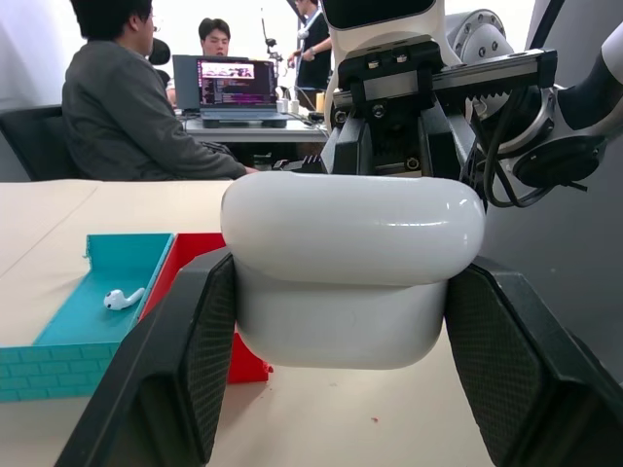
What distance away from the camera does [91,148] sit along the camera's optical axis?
1008 millimetres

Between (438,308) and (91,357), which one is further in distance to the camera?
(91,357)

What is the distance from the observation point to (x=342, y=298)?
85mm

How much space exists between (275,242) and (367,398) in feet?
0.719

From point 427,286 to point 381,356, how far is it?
2.0cm

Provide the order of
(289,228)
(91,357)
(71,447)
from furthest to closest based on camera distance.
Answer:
1. (91,357)
2. (289,228)
3. (71,447)

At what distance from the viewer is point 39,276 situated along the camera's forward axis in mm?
398

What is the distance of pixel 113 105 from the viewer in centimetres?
98.9

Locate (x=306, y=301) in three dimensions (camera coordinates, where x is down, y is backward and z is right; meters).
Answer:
(0.015, -0.086, -0.001)

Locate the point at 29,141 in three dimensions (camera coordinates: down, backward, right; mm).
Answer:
(-229, -943, -692)

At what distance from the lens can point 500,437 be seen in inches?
2.71

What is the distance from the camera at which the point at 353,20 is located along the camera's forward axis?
0.482 feet

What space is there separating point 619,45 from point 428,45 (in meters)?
0.221

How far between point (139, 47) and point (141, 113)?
310mm

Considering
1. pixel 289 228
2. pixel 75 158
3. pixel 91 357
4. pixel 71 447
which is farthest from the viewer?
pixel 75 158

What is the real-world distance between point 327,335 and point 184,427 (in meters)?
0.036

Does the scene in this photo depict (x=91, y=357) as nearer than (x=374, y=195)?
No

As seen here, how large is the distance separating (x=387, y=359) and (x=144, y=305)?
231 millimetres

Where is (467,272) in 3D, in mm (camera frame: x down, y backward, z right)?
(8, -82, 34)

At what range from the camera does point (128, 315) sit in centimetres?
32.3

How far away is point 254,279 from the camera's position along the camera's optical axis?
8.7 cm

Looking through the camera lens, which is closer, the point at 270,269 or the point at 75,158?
the point at 270,269

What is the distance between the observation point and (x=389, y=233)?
0.073m
